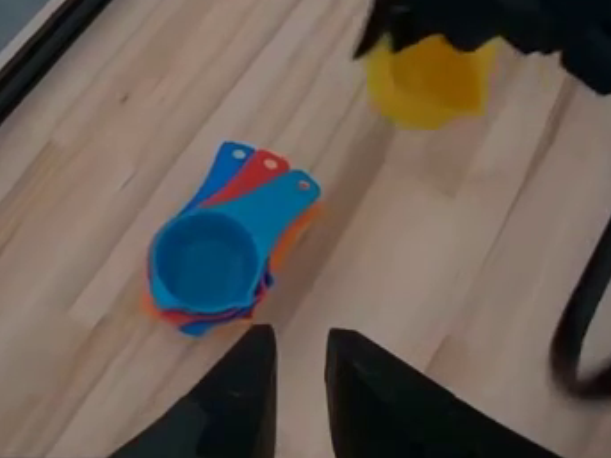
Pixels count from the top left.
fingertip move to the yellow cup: Right: 7.6 cm, up: 4.0 cm and forward: 20.6 cm.
